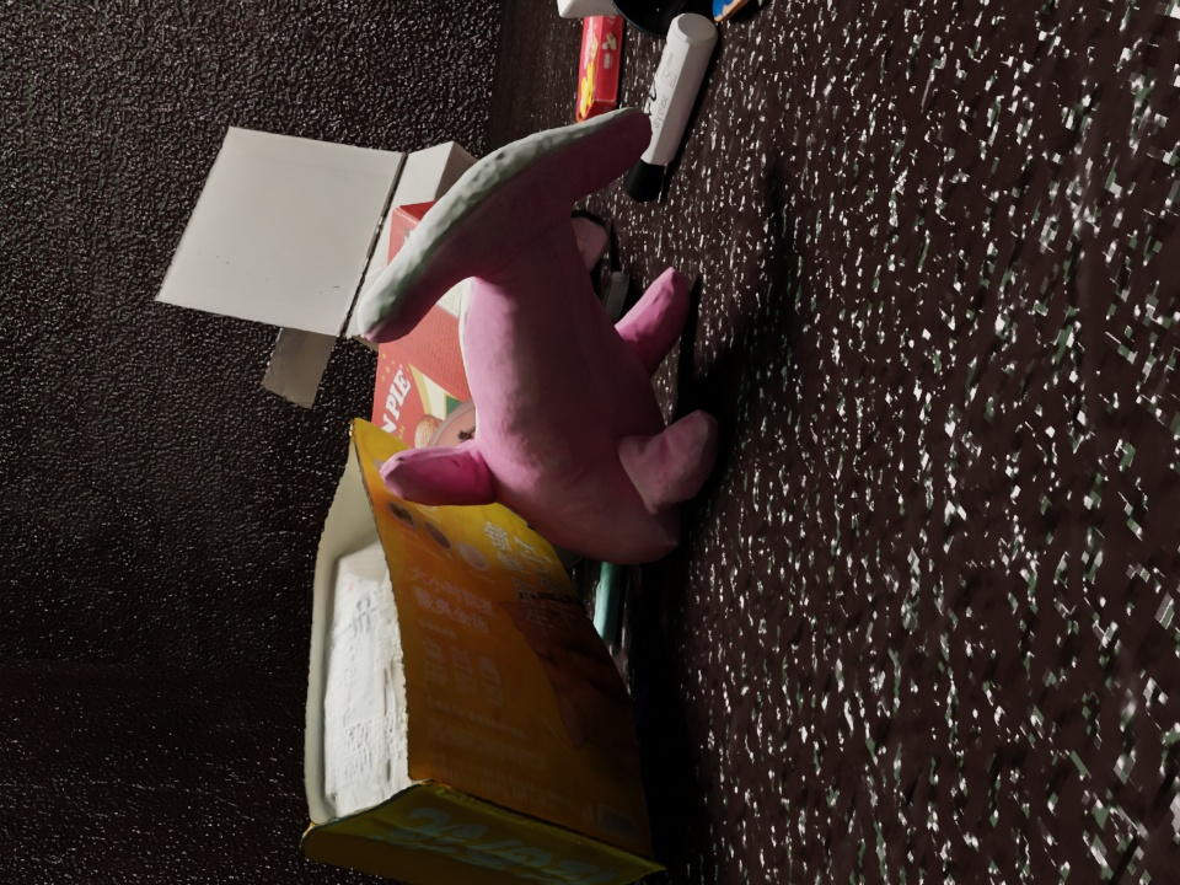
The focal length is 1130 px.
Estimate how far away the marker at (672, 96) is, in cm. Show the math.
Edge pixels: (699, 14), (637, 201)
True span parallel to the image plane ≈ 11.0 cm
Apparent span = √((699 - 637)² + (201 - 14)²) = 197 px
Depth = focal length · true span / apparent span = 1130 · 11.0 / 197 = 63.1 cm
